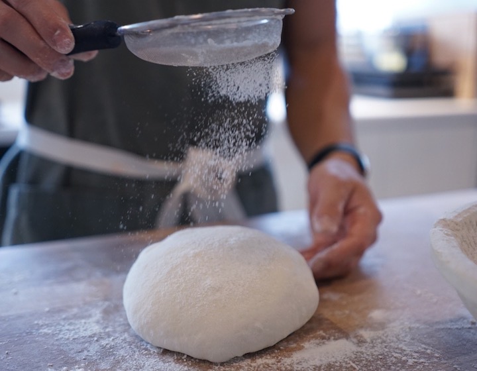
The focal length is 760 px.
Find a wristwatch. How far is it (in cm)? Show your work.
Location: (345, 149)
Opposite edges: (317, 153), (368, 159)
Span in pixels = sqrt((368 - 317)**2 + (159 - 153)**2) = 51 px
True span ~ 7.0 cm
Depth = focal length * true span / span in pixels = 760 * 7.0 / 51 = 104.3 cm
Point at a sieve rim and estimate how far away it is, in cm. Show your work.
Location: (206, 18)
Opposite edges: (117, 29), (293, 9)
Span in pixels = sqrt((293 - 117)**2 + (29 - 9)**2) = 177 px
True span ~ 15.6 cm
Depth = focal length * true span / span in pixels = 760 * 15.6 / 177 = 67.0 cm
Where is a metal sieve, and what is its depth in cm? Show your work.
Location: (191, 38)
Opposite edges: (75, 42), (280, 34)
Span in pixels = sqrt((280 - 75)**2 + (42 - 34)**2) = 205 px
True span ~ 18.8 cm
Depth = focal length * true span / span in pixels = 760 * 18.8 / 205 = 69.7 cm
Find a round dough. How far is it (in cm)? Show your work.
Location: (218, 292)
Opposite edges: (123, 296), (317, 288)
Span in pixels = sqrt((317 - 123)**2 + (296 - 288)**2) = 194 px
True span ~ 18.8 cm
Depth = focal length * true span / span in pixels = 760 * 18.8 / 194 = 73.6 cm
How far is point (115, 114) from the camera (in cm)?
108.0
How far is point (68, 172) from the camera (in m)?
1.072
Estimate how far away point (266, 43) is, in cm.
72.4
